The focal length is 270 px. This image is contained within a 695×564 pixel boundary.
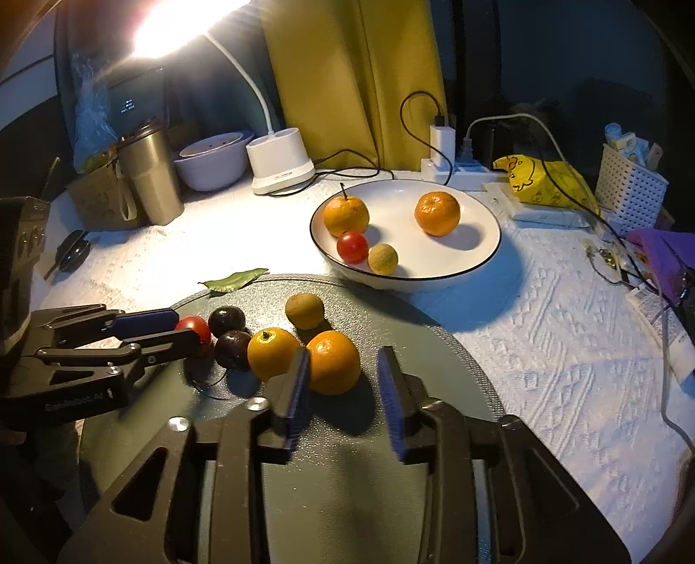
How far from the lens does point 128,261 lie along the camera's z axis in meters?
0.29

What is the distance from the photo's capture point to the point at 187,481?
0.158ft

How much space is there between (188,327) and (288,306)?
0.245 ft

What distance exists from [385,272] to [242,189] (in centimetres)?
32.0

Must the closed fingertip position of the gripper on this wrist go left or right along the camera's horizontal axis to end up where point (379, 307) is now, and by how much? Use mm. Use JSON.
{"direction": "right", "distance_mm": 25}

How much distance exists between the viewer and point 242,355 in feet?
0.50

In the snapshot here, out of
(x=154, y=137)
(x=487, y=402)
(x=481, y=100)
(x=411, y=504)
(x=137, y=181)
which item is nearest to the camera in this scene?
(x=411, y=504)

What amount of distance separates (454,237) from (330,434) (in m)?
0.20

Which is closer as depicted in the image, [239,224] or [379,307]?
[379,307]

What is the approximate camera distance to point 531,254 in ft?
0.73

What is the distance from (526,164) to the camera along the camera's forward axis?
0.814 feet

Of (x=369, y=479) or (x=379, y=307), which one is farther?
(x=379, y=307)

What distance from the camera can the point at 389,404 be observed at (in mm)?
86

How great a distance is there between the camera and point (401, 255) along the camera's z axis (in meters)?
0.23

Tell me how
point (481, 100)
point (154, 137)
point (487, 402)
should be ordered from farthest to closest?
point (481, 100), point (154, 137), point (487, 402)

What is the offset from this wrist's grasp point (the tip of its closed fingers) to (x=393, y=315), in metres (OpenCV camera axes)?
(0.034, -0.014, 0.060)

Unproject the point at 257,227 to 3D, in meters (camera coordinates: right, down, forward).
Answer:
(-0.105, -0.068, 0.307)

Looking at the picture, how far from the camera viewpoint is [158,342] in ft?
0.43

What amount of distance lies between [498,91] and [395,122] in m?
0.19

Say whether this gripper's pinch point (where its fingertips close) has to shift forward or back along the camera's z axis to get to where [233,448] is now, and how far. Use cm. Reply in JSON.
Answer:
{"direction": "back", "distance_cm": 7.2}

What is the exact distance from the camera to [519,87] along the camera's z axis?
0.969ft

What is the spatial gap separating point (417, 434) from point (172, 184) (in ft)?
1.43

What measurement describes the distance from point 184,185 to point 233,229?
0.22 m

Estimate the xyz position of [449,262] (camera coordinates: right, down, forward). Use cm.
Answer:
(9.2, -1.9, 22.0)

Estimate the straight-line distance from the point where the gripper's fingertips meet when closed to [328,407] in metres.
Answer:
0.04

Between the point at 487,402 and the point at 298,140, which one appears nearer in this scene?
the point at 487,402

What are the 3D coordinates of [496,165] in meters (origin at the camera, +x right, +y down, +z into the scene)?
(0.205, -0.161, 0.294)
